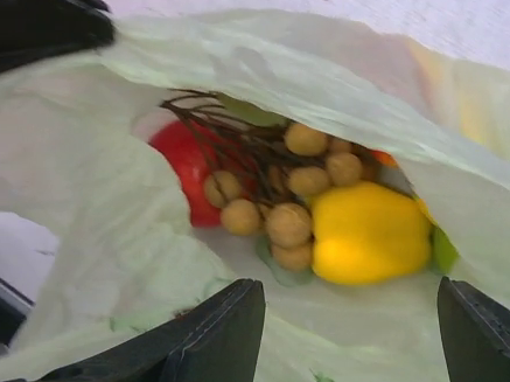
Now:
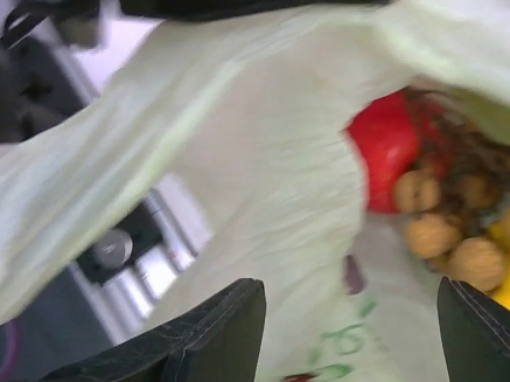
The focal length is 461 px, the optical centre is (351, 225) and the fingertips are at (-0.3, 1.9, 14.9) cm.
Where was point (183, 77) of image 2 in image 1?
out of view
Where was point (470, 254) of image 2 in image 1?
[275, 216]
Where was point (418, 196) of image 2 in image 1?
[221, 188]
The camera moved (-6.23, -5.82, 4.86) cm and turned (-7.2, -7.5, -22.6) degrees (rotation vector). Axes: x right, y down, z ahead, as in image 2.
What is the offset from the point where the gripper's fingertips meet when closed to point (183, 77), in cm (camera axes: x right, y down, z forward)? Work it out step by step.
Same point in image 1: out of view, so can't triangulate
Depth: about 13.9 cm
Right of the camera = (x - centre x) * depth / focal length = (183 - 351) * 13.9 / 461 = -5.1 cm
Down from the camera = (y - centre y) * depth / focal length = (77 - 225) * 13.9 / 461 = -4.5 cm
From the fingertips = (right, down, depth) - fingertips = (-5.1, -4.5, 13.9) - (-0.3, 1.9, 14.9) = (-4.8, -6.4, -1.0) cm
Between the fingers? no
